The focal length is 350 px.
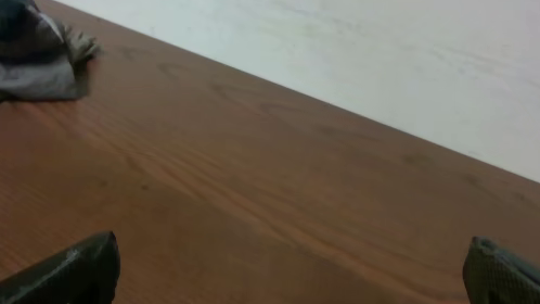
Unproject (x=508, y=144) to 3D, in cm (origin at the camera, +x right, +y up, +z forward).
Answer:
(38.0, 1.1, 53.5)

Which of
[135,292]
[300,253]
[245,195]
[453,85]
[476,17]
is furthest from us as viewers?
[453,85]

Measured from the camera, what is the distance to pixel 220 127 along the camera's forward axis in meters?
0.490

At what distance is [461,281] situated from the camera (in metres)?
0.336

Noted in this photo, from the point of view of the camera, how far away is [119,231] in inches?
12.29

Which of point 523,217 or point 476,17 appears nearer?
point 523,217

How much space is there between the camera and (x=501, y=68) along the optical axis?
0.495 m

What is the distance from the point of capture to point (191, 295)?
0.275m

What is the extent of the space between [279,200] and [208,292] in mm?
133

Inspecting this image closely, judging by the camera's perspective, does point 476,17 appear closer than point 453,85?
Yes

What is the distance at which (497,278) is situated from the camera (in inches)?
3.15

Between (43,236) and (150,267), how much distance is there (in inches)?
3.54

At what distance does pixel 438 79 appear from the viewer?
0.538 meters

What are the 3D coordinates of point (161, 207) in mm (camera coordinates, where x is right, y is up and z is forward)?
(-103, -53, 345)

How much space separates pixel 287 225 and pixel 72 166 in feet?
0.741

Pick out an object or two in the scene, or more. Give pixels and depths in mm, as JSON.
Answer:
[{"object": "white wall", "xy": [383, 15], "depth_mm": 534}]

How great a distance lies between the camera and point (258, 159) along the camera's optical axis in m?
0.445

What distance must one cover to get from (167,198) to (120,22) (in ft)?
1.837
